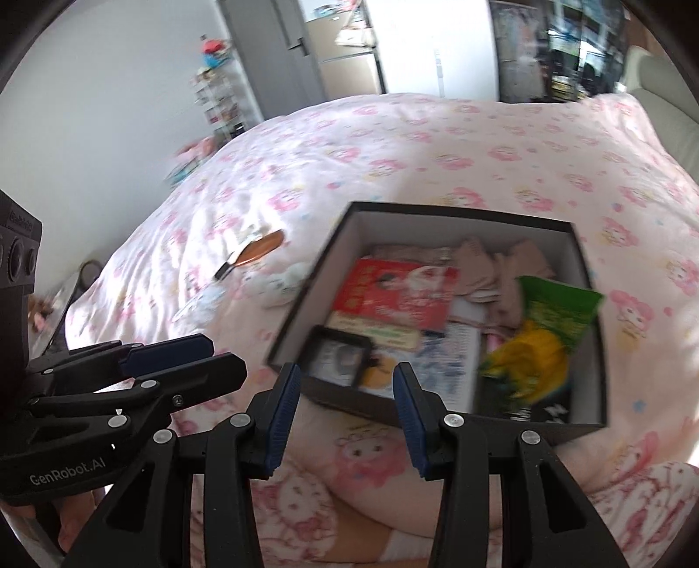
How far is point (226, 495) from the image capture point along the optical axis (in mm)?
49

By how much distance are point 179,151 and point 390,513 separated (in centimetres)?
256.8

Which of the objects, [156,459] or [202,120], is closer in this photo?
[156,459]

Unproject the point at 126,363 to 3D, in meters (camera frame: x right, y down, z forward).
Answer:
(-0.120, 0.035, 0.109)

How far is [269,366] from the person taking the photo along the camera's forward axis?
0.23 m

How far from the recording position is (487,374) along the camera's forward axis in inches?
9.00

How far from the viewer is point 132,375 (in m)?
0.11

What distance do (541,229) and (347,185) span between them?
0.40 m

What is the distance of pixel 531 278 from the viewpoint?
0.710 feet

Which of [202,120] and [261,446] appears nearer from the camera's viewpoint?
[261,446]

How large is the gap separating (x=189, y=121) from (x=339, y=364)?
2575mm

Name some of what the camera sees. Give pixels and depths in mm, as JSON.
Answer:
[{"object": "white plush toy", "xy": [288, 278], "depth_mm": 384}, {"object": "brown comb", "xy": [258, 249], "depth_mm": 485}, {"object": "red booklet", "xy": [398, 293], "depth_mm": 311}, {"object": "green snack bag", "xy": [557, 310], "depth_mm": 197}, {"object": "black box", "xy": [459, 212], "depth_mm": 292}]

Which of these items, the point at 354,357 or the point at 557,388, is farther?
the point at 354,357

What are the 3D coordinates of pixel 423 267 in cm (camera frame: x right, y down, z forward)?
(9.6, -4.0, 32.5)

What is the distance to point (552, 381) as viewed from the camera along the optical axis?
0.18 meters

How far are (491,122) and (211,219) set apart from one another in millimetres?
879

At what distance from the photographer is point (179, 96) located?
150.2cm

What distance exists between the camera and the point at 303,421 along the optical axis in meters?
0.28
